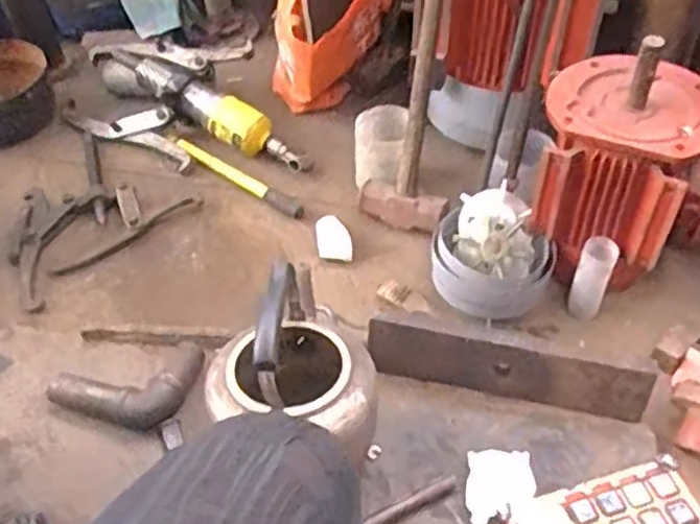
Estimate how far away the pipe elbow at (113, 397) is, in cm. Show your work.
Opposite edges: (46, 396), (204, 358)
True size ≈ 23.0 cm
Size in the image = √((204 − 46)² + (396 − 358)²) = 163 px
Focal length ≈ 730 px
Distance = focal length × true size ÷ size in the image = 730 × 23.0 ÷ 163 = 103.0 cm
